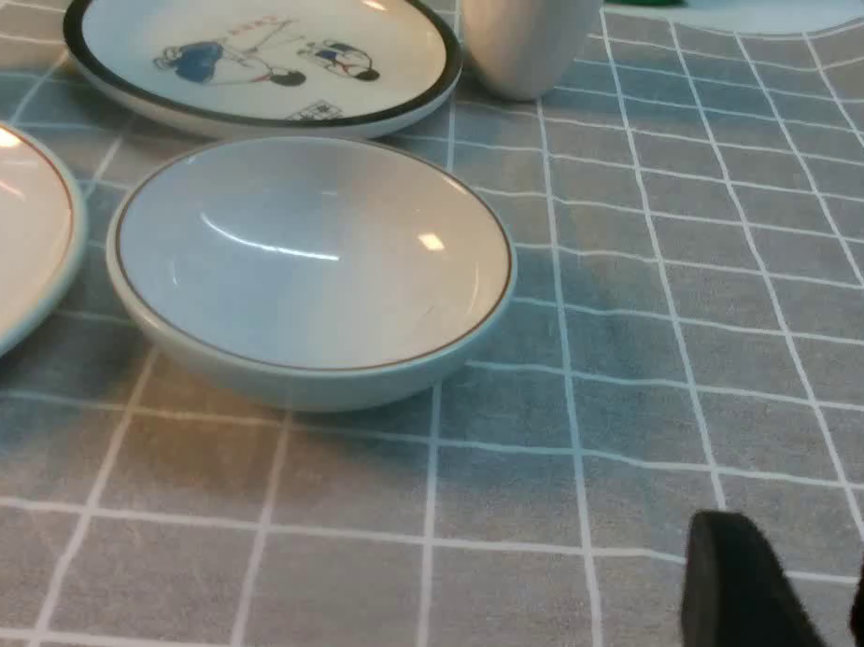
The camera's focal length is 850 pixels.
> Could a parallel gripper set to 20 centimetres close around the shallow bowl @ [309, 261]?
Yep
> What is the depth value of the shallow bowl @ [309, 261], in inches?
12.8 inches
